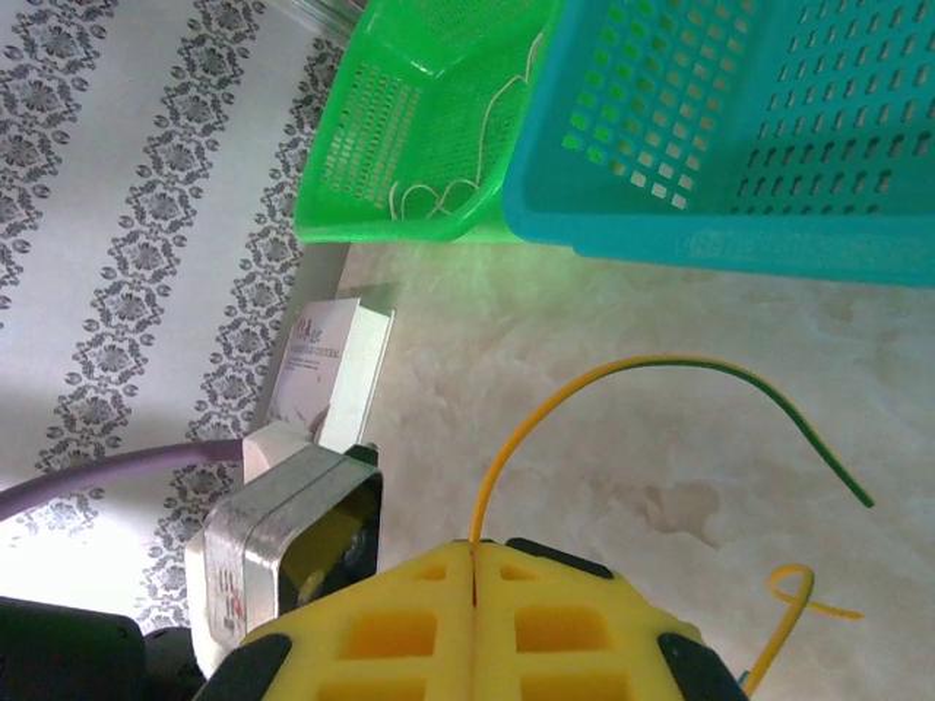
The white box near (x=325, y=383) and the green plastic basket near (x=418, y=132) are 0.28 m apart.
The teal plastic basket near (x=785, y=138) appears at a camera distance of 0.27 m.
